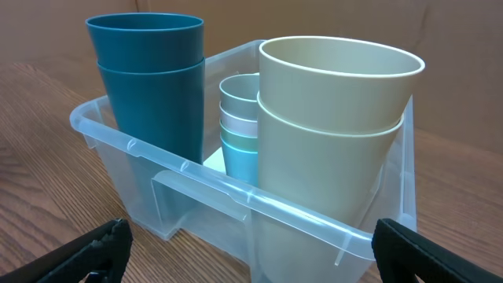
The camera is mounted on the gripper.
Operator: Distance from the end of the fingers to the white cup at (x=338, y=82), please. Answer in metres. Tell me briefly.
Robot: It measures 0.078 metres.
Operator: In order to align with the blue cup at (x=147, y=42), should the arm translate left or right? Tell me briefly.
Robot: Should be left.
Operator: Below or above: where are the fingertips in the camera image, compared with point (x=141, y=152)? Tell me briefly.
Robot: The fingertips appear below point (x=141, y=152) in the camera image.
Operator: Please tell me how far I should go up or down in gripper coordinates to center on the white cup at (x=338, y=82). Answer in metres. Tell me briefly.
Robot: You'd move 0.047 metres up.
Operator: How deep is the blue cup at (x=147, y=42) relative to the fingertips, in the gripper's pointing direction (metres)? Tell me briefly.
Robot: That'd be 0.116 metres.
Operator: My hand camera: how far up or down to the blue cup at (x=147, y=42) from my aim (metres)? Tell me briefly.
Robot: Roughly 0.060 metres up.
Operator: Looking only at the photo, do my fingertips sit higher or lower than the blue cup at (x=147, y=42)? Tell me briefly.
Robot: The fingertips are lower in the photo.
